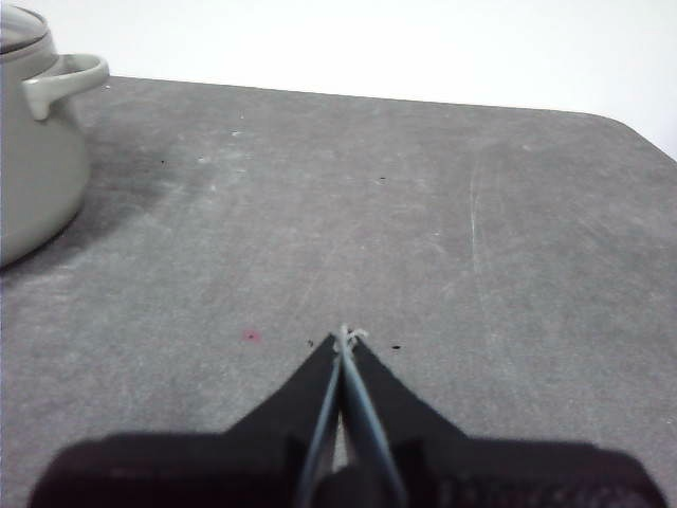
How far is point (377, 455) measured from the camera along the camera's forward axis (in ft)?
0.268

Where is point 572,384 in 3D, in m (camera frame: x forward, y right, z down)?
(0.282, 0.133, 0.078)

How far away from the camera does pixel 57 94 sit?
0.296m

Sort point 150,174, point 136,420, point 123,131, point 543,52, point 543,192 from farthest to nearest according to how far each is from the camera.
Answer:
point 543,52 > point 123,131 > point 543,192 > point 150,174 > point 136,420

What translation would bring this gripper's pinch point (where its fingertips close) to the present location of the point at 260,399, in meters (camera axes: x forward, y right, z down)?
(0.122, -0.046, 0.053)

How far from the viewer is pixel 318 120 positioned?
2.056 feet

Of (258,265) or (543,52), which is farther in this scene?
(543,52)

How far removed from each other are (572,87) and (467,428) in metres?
0.624

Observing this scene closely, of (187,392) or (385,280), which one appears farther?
(385,280)

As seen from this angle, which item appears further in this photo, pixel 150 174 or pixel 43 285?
pixel 150 174

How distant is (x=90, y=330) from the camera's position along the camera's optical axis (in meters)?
0.286

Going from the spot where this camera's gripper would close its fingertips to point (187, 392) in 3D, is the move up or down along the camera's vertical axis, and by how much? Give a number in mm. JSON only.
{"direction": "down", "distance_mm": 49}

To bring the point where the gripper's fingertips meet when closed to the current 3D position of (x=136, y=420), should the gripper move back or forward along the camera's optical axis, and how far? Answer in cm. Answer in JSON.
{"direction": "forward", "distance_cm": 10.6}

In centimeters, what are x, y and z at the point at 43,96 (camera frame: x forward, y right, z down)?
(29.3, -18.6, -9.5)

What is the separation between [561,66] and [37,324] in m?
0.707

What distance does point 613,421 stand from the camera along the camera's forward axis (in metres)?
0.263

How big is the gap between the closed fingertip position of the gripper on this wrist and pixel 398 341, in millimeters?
172

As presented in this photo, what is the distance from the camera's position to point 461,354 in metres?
0.295

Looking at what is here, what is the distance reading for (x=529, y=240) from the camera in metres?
0.413

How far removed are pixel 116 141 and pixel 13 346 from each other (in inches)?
12.01

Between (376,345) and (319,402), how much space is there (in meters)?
0.210

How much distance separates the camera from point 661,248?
0.419m

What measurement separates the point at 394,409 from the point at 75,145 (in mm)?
343

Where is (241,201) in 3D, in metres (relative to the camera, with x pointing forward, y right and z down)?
(0.431, -0.095, -0.046)

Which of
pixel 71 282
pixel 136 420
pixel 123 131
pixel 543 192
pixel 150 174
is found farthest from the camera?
pixel 123 131

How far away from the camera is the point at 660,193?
51.4cm

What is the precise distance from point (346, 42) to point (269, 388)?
1.849 ft
